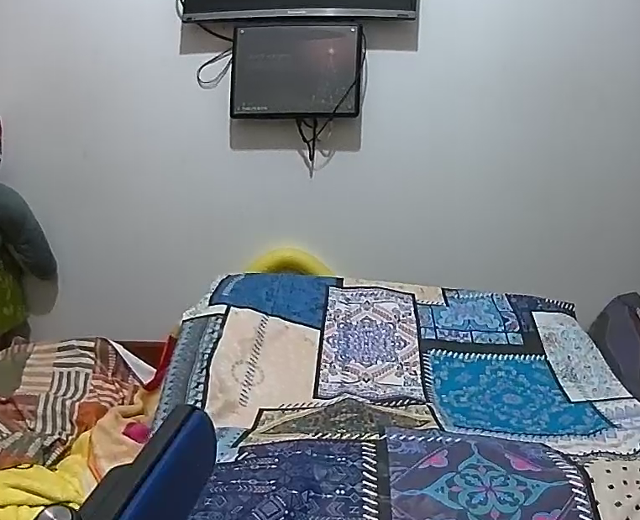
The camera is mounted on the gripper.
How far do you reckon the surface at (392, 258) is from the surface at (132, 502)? 161.1 centimetres
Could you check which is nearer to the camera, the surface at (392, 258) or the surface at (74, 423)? the surface at (74, 423)
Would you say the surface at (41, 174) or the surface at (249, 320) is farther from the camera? the surface at (41, 174)
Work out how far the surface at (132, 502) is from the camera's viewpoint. 8.4 centimetres
